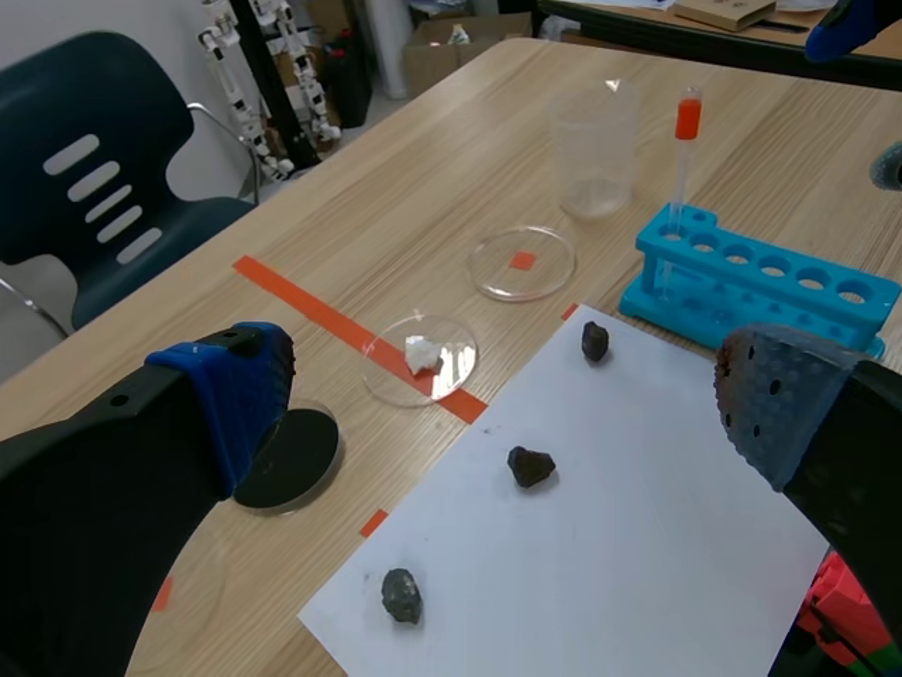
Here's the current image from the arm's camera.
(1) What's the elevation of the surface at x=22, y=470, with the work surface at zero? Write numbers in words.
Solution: Two hundred seventy-eight millimetres.
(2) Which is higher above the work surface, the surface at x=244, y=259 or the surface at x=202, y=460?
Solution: The surface at x=202, y=460.
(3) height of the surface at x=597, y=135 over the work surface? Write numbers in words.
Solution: Eighty-three millimetres.
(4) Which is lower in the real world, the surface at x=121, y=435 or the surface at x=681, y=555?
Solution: The surface at x=681, y=555.
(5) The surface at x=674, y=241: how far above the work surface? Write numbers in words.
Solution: Seventy-three millimetres.
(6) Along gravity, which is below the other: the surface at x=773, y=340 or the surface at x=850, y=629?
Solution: The surface at x=850, y=629.
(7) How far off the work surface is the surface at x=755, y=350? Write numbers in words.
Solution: Two hundred forty-one millimetres.
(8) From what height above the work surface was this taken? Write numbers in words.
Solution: Three hundred twenty-two millimetres.
